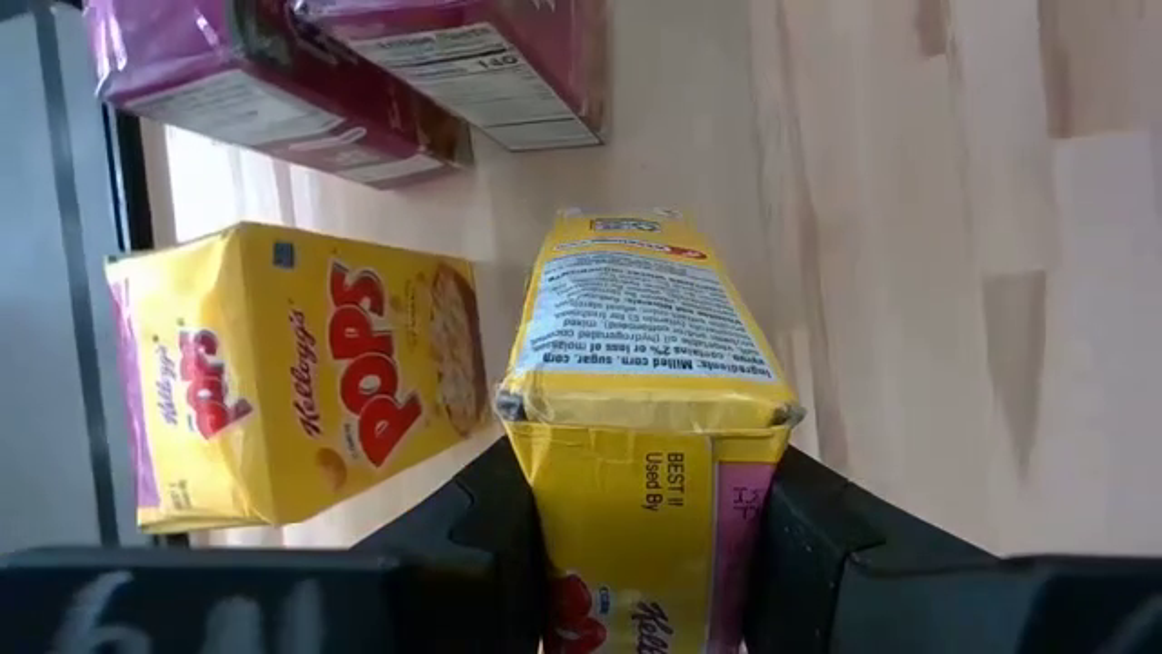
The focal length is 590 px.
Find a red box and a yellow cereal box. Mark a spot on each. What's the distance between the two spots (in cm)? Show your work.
Red box: pixel (220, 66), depth ≈ 13.2 cm
Yellow cereal box: pixel (300, 347), depth ≈ 14.8 cm
Gap across the image ≈ 6.5 cm
Depth gap = 14.8 − 13.2 = 1.6 cm
Straight-line distance = √(gap across the image² + depth gap²) = √(6.5² + 1.6²) = 6.7 cm
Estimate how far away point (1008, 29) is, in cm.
31.7
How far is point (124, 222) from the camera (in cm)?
46.8
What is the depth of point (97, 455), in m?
1.650
